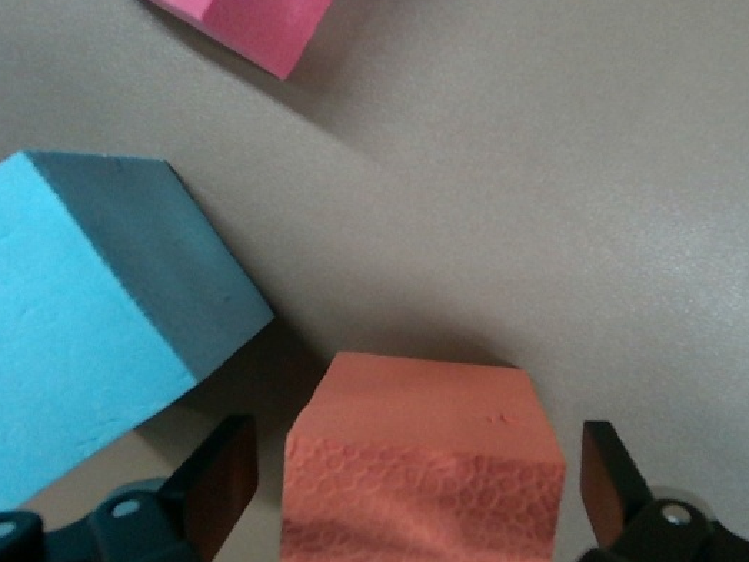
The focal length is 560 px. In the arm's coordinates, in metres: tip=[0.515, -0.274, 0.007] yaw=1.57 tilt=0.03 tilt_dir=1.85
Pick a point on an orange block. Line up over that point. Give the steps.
Orange block: at (422, 469)
Where the gripper would land: (420, 448)
Gap right in the image ~ 0.002 m
Gap up in the image ~ 0.017 m (as if seen from straight overhead; perspective puts the point's pixel below the landing spot)
Image right, in the arm's axes = (cos(yaw), sin(yaw)) = (cos(1.57), sin(1.57)) = (0.001, 1.000)
Image up, in the arm's axes = (-sin(yaw), cos(yaw)) = (-1.000, 0.001)
Move = gap right * image right + gap up * image up = 0.002 * (0.001, 1.000) + 0.017 * (-1.000, 0.001) = (-0.017, 0.002) m
Goal = tip + move = (0.515, -0.274) + (-0.017, 0.002) = (0.498, -0.272) m
Length of the move = sqrt((-0.017)**2 + 0.002**2) = 0.017 m
Lined up before the move (within 0.02 m)? 0.017 < 0.02, so yes
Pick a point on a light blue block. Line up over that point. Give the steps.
Light blue block: at (95, 319)
Where the gripper would land: (420, 448)
Gap right in the image ~ -0.065 m
Gap up in the image ~ 0.050 m
Image right, in the arm's axes = (cos(yaw), sin(yaw)) = (cos(1.57), sin(1.57)) = (0.001, 1.000)
Image up, in the arm's axes = (-sin(yaw), cos(yaw)) = (-1.000, 0.001)
Move = gap right * image right + gap up * image up = -0.065 * (0.001, 1.000) + 0.050 * (-1.000, 0.001) = (-0.050, -0.065) m
Goal = tip + move = (0.515, -0.274) + (-0.050, -0.065) = (0.465, -0.339) m
Length of the move = sqrt((-0.050)**2 + (-0.065)**2) = 0.082 m
Lined up before the move (within 0.02 m)? 0.082 >= 0.02, so no
